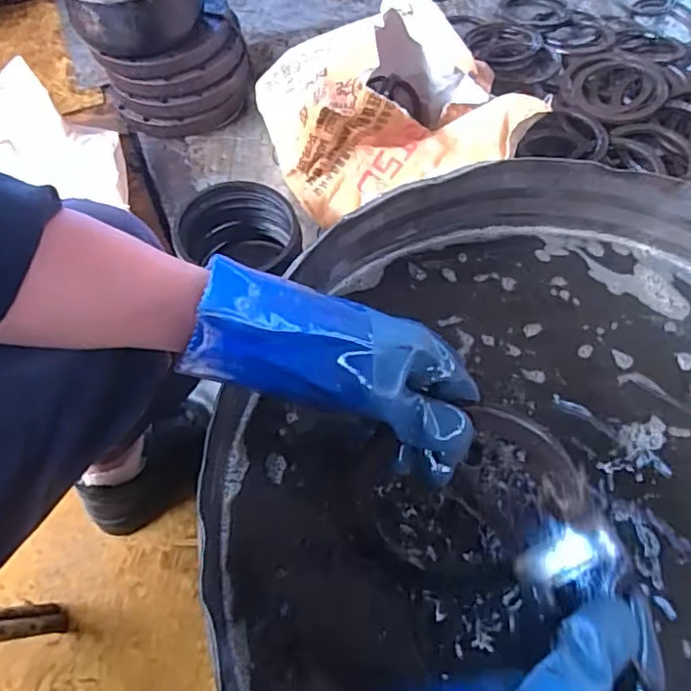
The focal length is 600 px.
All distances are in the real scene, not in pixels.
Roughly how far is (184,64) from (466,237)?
1.880 feet

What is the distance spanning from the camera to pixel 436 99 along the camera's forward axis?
89.3cm

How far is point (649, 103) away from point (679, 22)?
34.1 centimetres

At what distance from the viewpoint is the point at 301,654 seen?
45.8 centimetres

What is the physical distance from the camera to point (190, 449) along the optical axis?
721 mm

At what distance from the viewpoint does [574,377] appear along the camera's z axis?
0.53 m

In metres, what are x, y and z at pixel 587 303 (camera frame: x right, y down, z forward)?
(0.225, -0.044, 0.553)

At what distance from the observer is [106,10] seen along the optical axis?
0.78 m

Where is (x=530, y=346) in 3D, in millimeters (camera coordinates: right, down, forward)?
(165, -4, 538)

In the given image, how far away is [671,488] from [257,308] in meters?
0.37

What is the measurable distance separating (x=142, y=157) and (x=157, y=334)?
70.7cm

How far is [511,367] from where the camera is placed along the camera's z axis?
53.2 centimetres

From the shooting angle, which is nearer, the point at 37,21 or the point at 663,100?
the point at 663,100

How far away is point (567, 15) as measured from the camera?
1.00 meters

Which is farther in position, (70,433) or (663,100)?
(663,100)

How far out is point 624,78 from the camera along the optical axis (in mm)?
926

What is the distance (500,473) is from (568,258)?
0.22 metres

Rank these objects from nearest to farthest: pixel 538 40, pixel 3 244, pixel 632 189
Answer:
pixel 3 244, pixel 632 189, pixel 538 40

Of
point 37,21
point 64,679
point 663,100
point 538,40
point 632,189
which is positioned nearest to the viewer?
point 632,189

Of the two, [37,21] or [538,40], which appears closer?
[538,40]

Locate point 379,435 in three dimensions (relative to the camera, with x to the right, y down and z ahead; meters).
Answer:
(0.024, 0.057, 0.428)

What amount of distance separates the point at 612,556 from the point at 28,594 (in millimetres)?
649

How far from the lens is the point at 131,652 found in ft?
2.37
